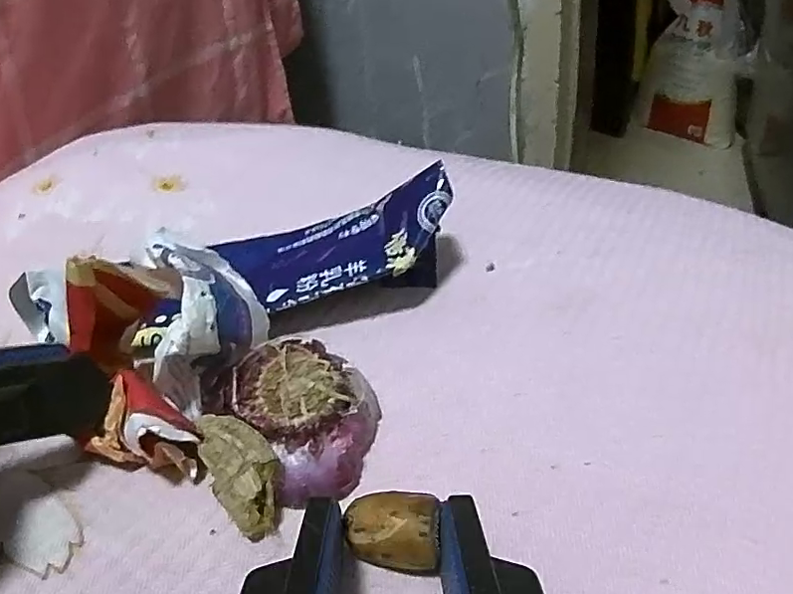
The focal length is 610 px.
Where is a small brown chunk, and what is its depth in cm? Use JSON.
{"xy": [393, 531], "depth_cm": 11.6}
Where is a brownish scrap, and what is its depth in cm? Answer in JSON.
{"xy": [241, 479], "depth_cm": 12.9}
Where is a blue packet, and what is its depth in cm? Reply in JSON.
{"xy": [337, 268], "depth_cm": 17.5}
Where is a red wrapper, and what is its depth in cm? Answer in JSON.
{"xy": [108, 310], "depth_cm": 13.8}
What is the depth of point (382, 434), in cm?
14.6
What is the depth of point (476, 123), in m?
0.600
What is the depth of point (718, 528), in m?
0.113
